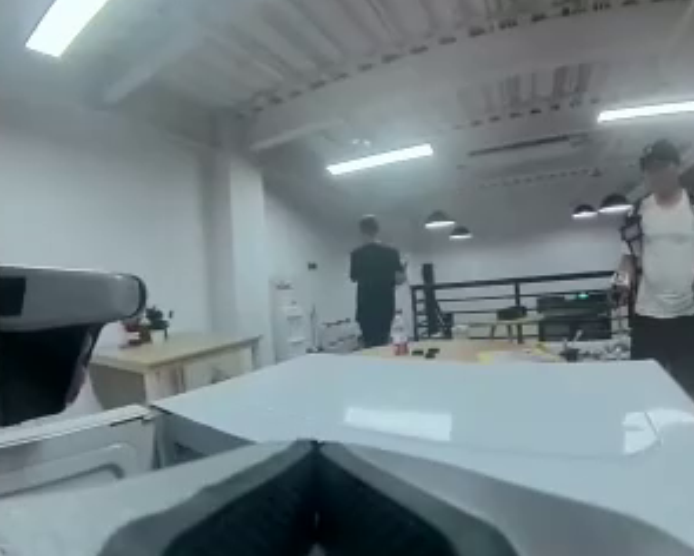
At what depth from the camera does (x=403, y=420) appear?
0.858 feet

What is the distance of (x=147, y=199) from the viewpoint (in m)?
2.755

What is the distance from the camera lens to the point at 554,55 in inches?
87.45

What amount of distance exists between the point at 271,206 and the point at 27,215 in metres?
2.730

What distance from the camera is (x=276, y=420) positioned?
27.1cm

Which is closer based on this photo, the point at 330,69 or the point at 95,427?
the point at 95,427

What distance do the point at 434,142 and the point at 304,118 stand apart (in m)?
2.192

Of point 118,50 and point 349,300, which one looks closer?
point 118,50

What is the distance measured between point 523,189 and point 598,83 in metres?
2.043

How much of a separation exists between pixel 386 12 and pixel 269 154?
2.400 meters

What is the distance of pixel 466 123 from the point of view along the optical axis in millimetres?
4220

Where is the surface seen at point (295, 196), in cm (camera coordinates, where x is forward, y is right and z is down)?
(467.6, -68.7, -109.4)

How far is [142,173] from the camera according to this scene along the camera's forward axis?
2.705m

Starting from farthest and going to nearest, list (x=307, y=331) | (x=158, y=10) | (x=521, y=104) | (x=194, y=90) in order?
(x=307, y=331)
(x=521, y=104)
(x=194, y=90)
(x=158, y=10)

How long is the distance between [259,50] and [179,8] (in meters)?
0.813

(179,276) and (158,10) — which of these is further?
(179,276)

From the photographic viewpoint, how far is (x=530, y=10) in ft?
6.970

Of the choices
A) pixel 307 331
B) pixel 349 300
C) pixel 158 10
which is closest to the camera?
pixel 158 10

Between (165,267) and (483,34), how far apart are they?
3294mm

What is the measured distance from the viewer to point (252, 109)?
3408 millimetres

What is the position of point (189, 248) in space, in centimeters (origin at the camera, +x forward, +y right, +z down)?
(316.2, -148.5, -27.8)

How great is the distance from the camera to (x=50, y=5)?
980mm

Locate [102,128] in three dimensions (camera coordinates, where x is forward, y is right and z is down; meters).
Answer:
(2.349, -1.943, -1.207)
